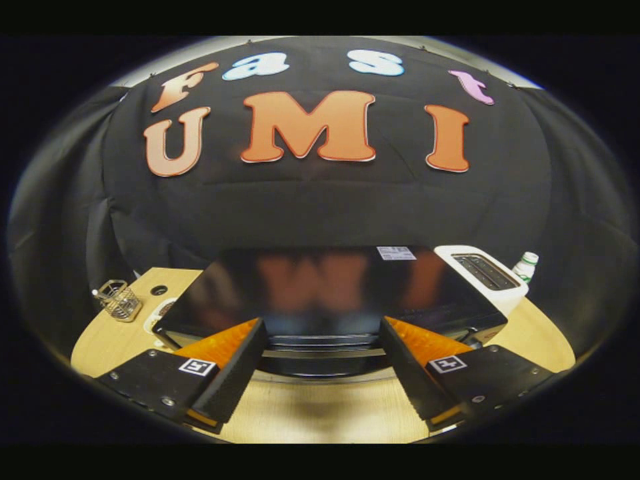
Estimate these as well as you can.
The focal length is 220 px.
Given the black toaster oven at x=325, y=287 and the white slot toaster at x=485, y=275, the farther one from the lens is the white slot toaster.
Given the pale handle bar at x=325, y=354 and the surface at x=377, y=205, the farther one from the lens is the surface at x=377, y=205.
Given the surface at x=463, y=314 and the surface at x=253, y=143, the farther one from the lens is the surface at x=253, y=143.
